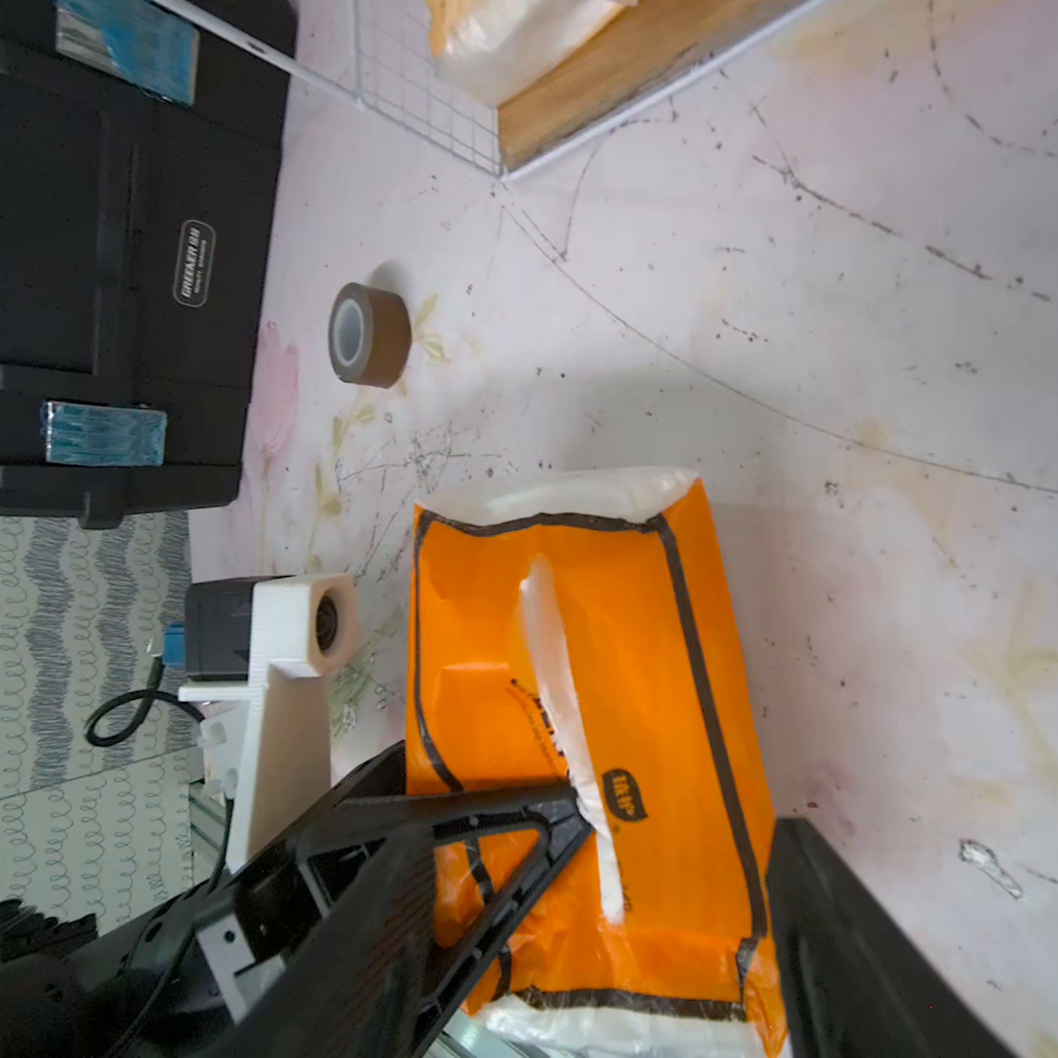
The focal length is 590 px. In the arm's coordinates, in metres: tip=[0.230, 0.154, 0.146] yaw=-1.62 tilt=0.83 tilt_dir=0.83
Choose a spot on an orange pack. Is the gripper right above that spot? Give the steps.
Orange pack: at (683, 960)
Spot straight below the gripper: (862, 690)
Error right in the image ≈ -0.028 m
Error up in the image ≈ -0.061 m
Image right, in the arm's axes = (cos(yaw), sin(yaw)) = (cos(-1.62), sin(-1.62)) = (-0.049, -0.999)
Image up, in the arm's axes = (-sin(yaw), cos(yaw)) = (0.999, -0.049)
Move = error right × image right + error up × image up = -0.028 × (-0.049, -0.999) + (-0.061) × (0.999, -0.049) = (-0.060, 0.031) m
Target = tip + move = (0.230, 0.154) + (-0.060, 0.031) = (0.170, 0.185) m
Distance to move = √((-0.060)² + 0.031²) = 0.068 m
Lined up (within 0.02 m)? 0.068 ≥ 0.02, so no
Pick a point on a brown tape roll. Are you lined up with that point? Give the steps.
Brown tape roll: at (371, 317)
Spot straight below the gripper: (862, 690)
Error right in the image ≈ -0.262 m
Error up in the image ≈ 0.166 m
Image right, in the arm's axes = (cos(yaw), sin(yaw)) = (cos(-1.62), sin(-1.62)) = (-0.049, -0.999)
Image up, in the arm's axes = (-sin(yaw), cos(yaw)) = (0.999, -0.049)
Move = error right × image right + error up × image up = -0.262 × (-0.049, -0.999) + 0.166 × (0.999, -0.049) = (0.179, 0.254) m
Target = tip + move = (0.230, 0.154) + (0.179, 0.254) = (0.409, 0.408) m
Distance to move = √(0.179² + 0.254²) = 0.311 m
Lined up (within 0.02 m)? 0.311 ≥ 0.02, so no
